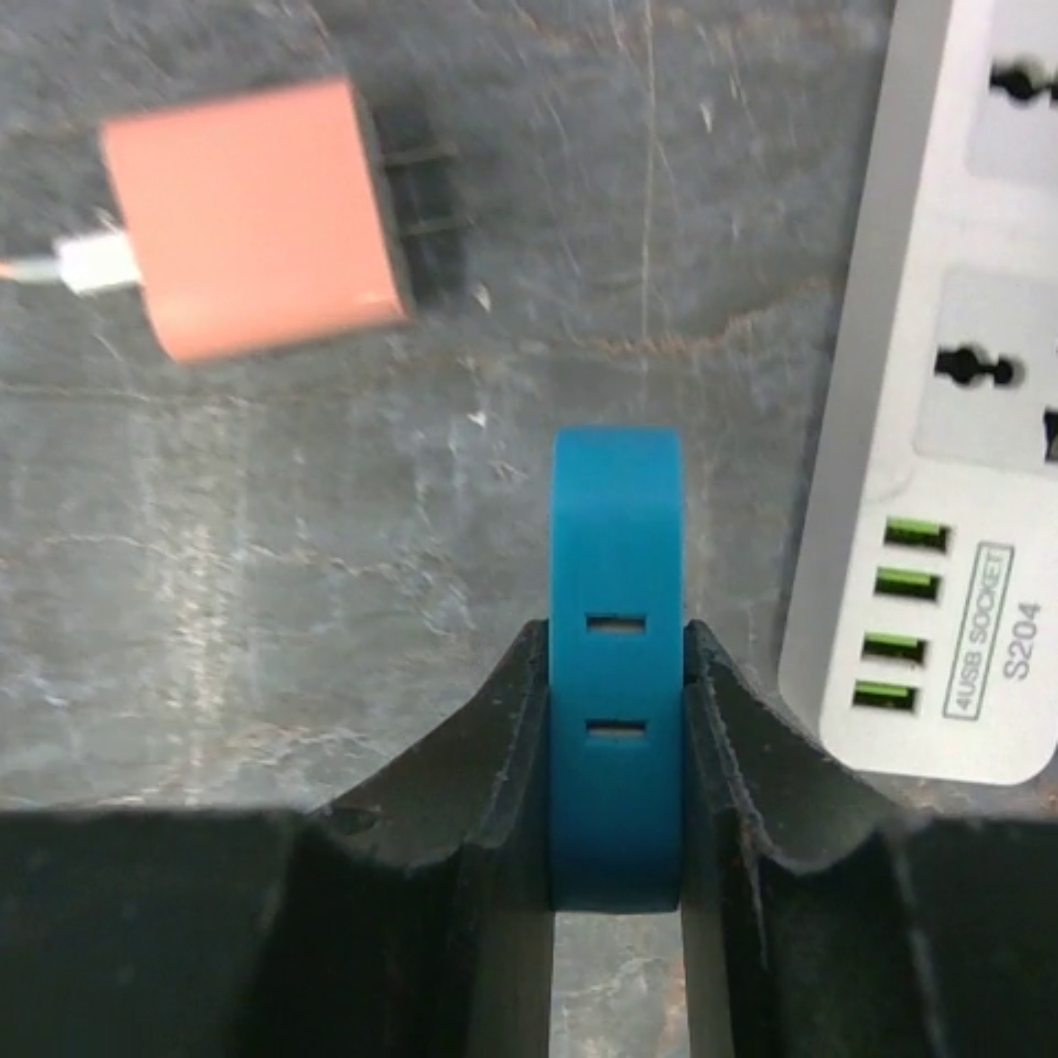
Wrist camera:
### Would a person carrying the white power strip at (1041, 89) over to the orange socket block at (247, 181) have to move it toward the right or the left side of the photo?
Left.

### Does the orange socket block at (247, 181) measure more than 0.02 meters in width?
Yes.

